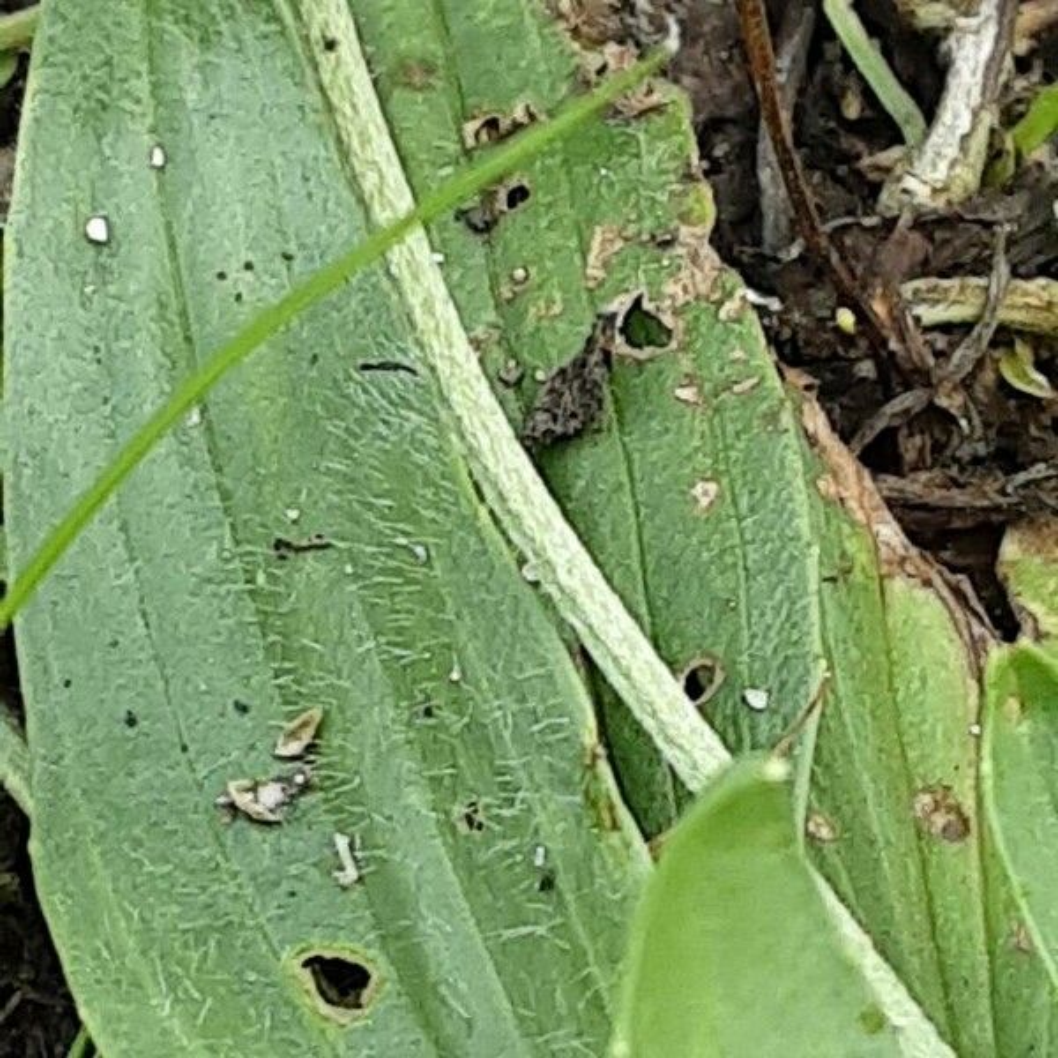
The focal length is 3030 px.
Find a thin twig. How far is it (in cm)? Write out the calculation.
Position in the image: (986, 320)
Endpoints: (958, 381), (1005, 226)
Apparent size = √((1005 − 958)² + (381 − 226)²) = 162 px
Actual size ≈ 1.3 cm
Depth = focal length × actual size / apparent size = 3030 × 1.3 / 162 = 24.3 cm
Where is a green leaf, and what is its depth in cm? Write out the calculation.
Position in the image: (910, 767)
Endpoints: (810, 402), (968, 1053)
Apparent size = √((968 − 810)² + (1053 − 402)²) = 670 px
Actual size ≈ 5.0 cm
Depth = focal length × actual size / apparent size = 3030 × 5.0 / 670 = 22.6 cm
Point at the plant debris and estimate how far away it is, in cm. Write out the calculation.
Position in the image: (573, 390)
Endpoints: (535, 448), (618, 318)
Apparent size = √((618 − 535)² + (448 − 318)²) = 154 px
Actual size ≈ 1.2 cm
Depth = focal length × actual size / apparent size = 3030 × 1.2 / 154 = 23.6 cm
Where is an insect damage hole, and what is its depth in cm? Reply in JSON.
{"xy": [339, 983], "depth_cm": 21.6}
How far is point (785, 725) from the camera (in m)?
0.223
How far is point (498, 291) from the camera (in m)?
0.230
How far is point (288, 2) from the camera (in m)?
0.227
